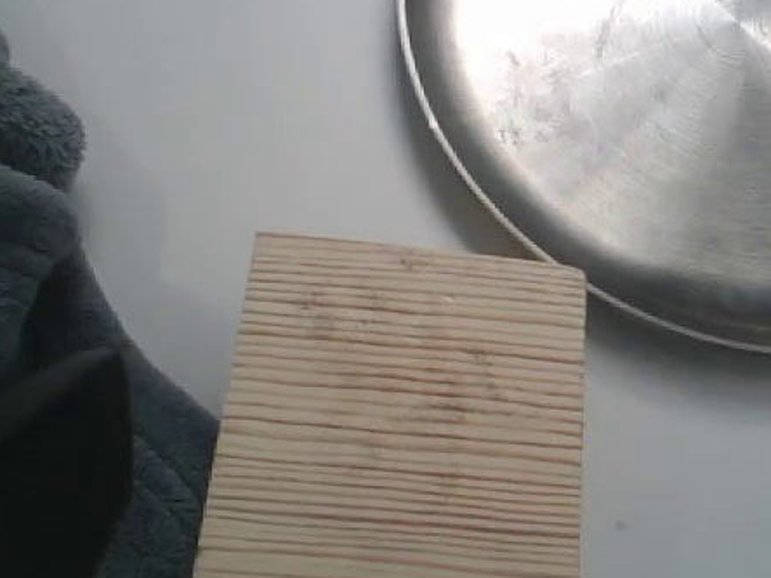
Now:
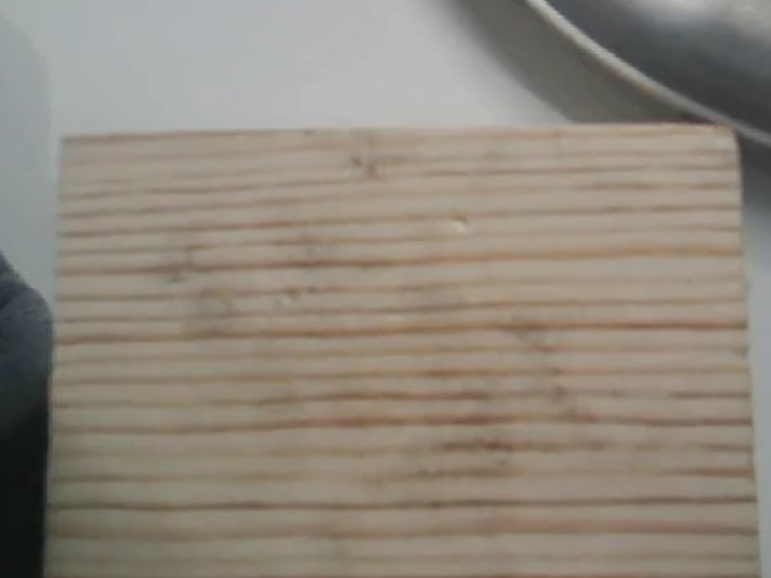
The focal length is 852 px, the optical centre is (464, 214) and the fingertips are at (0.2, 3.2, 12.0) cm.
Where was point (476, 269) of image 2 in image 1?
[456, 321]
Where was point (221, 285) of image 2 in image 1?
[328, 314]
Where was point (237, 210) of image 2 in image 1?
[340, 278]
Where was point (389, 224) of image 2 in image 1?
[415, 294]
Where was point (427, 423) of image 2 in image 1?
[424, 394]
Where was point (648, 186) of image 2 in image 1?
[543, 291]
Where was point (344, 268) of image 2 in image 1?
[391, 312]
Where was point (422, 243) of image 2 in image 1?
[431, 305]
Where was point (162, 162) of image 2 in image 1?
[306, 250]
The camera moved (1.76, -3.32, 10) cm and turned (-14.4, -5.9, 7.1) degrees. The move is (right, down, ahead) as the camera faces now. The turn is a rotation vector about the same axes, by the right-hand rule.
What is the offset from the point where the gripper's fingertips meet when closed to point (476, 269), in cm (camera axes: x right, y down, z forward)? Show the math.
Match in image 1: (456, 321)
Lens distortion: small
Without the rotation = (456, 321) rotated by (14.4, 5.9, -7.1) degrees = (544, 101)
Shift in y = 101 − 269 = -168 px
Pixels from centre = 101 − 214 = -113 px
Depth = (focal length × move down − pixels from centre × move ahead) ÷ shift = (852 × (-3.32) − (-113) × 10) ÷ (-168) = (-2828.64 − (-1130)) ÷ (-168) = -1698.64 ÷ (-168) = 10.1 cm
Right of the camera = (x − centre x) × depth ÷ focal length = (476 − 464) × 10.1 ÷ 852 = 0.1 cm
Down from the camera = (y − centre y) × depth ÷ focal length = (269 − 214) × 10.1 ÷ 852 = 0.7 cm
Offset = (right, down, depth) − fingertips = (0.1, 0.7, 10.1) − (0.2, 3.2, 12.0) = (-0.1, -2.5, -1.9) cm
Is that point where the fingertips would close? no
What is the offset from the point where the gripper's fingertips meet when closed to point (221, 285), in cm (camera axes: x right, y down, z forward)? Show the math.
Match in image 1: (328, 314)
Lens distortion: small
Without the rotation = (328, 314) rotated by (14.4, 5.9, -7.1) degrees = (417, 110)
Shift in x = 417 − 221 = 196 px
Pixels from centre = 417 − 464 = -47 px
Depth = (focal length × move right − pixels from centre × move ahead) ÷ shift = (852 × 1.76 − (-47) × 10) ÷ 196 = (1499.52 − (-470)) ÷ 196 = 1969.52 ÷ 196 = 10.0 cm
Right of the camera = (x − centre x) × depth ÷ focal length = (221 − 464) × 10.0 ÷ 852 = -2.9 cm
Down from the camera = (y − centre y) × depth ÷ focal length = (285 − 214) × 10.0 ÷ 852 = 0.8 cm
Offset = (right, down, depth) − fingertips = (-2.9, 0.8, 10.0) − (0.2, 3.2, 12.0) = (-3.1, -2.4, -2.0) cm
Is that point where the fingertips would close? no
